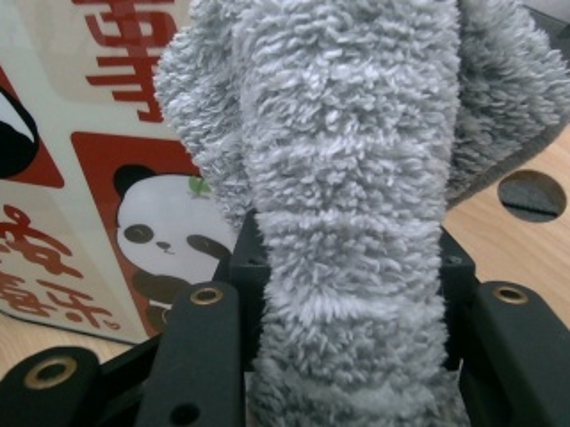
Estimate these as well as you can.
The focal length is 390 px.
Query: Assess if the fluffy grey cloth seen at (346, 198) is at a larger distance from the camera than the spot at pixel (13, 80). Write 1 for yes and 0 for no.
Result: 0
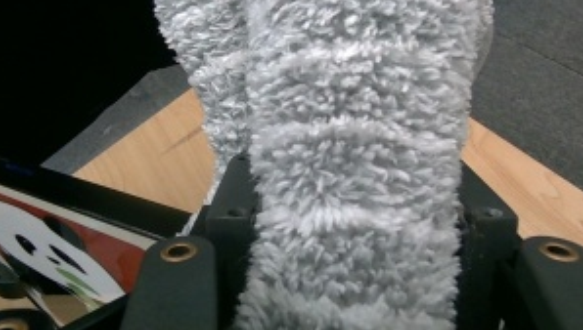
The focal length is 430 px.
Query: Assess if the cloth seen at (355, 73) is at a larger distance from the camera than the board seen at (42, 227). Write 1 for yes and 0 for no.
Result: 0
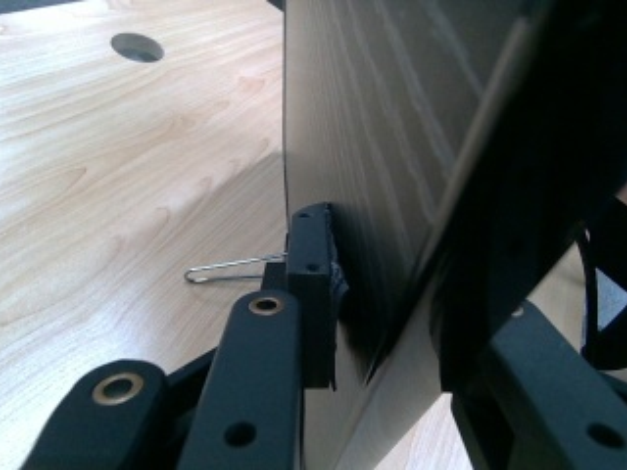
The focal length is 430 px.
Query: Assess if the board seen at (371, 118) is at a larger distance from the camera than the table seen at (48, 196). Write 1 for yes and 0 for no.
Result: 0
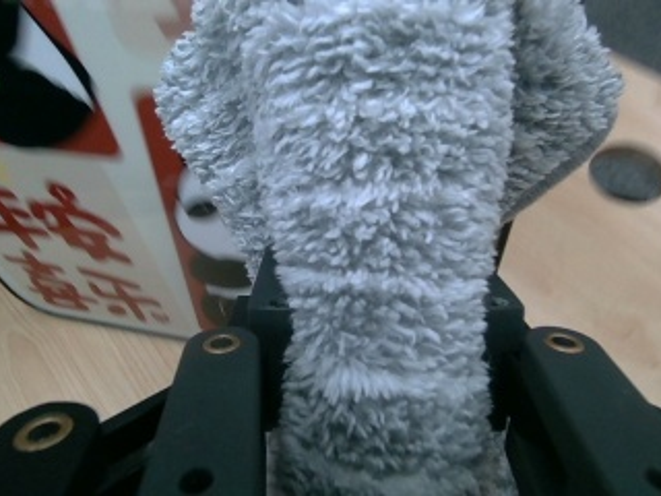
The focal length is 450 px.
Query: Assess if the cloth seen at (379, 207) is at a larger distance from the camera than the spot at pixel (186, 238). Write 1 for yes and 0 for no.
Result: 0
